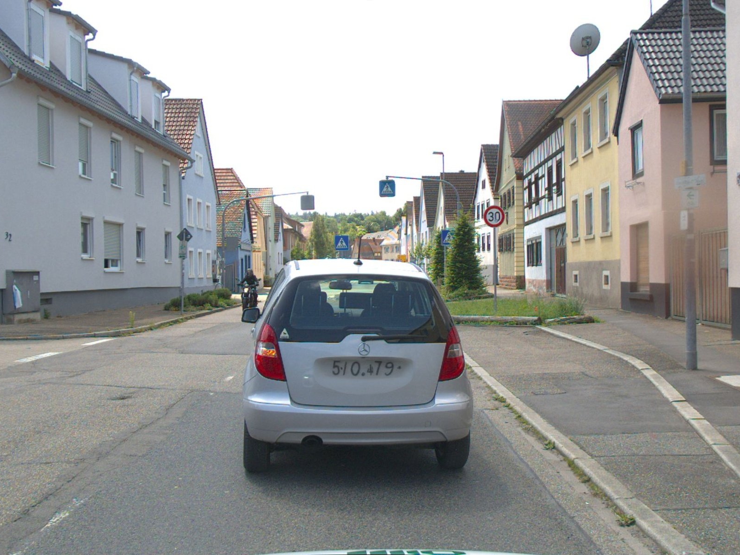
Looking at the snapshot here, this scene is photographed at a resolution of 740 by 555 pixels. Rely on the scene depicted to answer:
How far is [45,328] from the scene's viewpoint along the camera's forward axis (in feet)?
62.6

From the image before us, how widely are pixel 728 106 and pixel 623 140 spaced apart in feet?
28.3

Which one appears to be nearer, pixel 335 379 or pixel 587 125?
pixel 335 379

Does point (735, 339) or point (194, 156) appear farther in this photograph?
point (194, 156)

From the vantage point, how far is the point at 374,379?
5.39 m

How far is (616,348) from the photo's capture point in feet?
43.0

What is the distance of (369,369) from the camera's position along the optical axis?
535cm

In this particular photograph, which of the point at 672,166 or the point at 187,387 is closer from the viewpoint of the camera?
the point at 187,387

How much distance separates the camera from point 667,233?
60.4 ft

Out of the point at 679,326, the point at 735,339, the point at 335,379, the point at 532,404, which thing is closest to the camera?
the point at 335,379

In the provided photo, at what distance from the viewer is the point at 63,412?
318 inches

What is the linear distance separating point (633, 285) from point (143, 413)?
16783mm

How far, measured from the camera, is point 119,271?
27943 mm

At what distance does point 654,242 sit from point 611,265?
186 inches

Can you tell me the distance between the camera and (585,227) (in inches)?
1070

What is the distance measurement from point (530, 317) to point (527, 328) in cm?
110

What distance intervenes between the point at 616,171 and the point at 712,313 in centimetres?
839

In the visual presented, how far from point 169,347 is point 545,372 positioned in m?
7.85

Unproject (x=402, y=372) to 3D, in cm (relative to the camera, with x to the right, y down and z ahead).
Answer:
(23, 65, 540)

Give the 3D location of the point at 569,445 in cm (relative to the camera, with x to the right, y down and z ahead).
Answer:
(174, 140, 654)

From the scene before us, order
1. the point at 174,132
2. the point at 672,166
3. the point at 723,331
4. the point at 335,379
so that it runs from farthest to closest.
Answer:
the point at 174,132 > the point at 672,166 > the point at 723,331 > the point at 335,379

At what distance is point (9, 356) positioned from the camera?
13938mm

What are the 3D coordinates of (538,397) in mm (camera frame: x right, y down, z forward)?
(2009, 1362, 8932)
